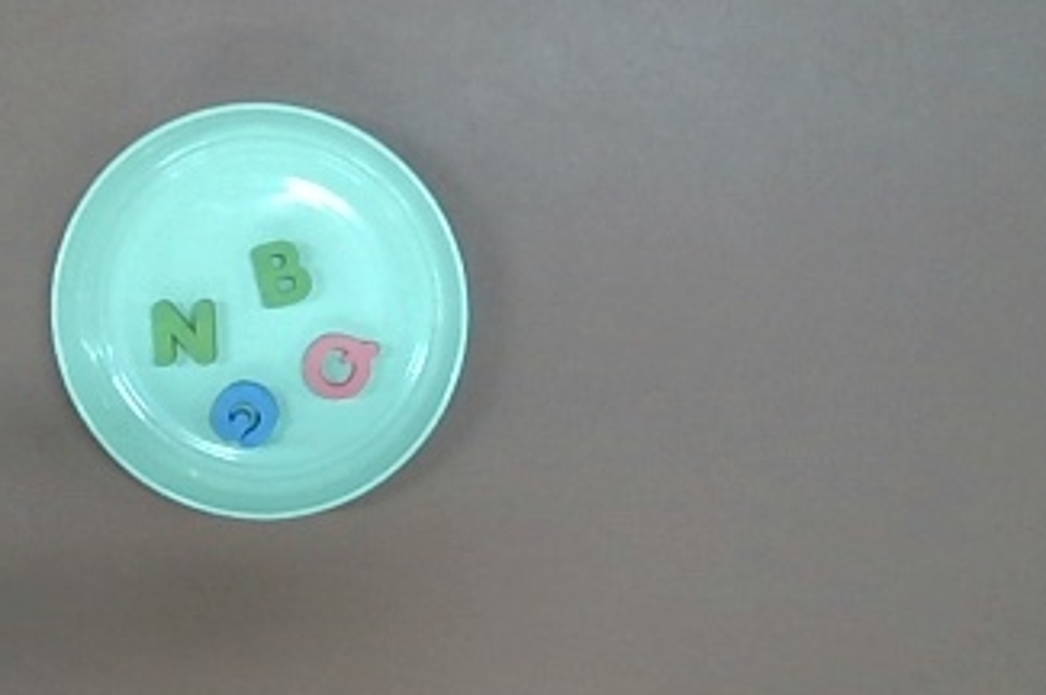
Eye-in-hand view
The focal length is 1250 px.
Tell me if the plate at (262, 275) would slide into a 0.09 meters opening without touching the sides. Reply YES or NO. NO
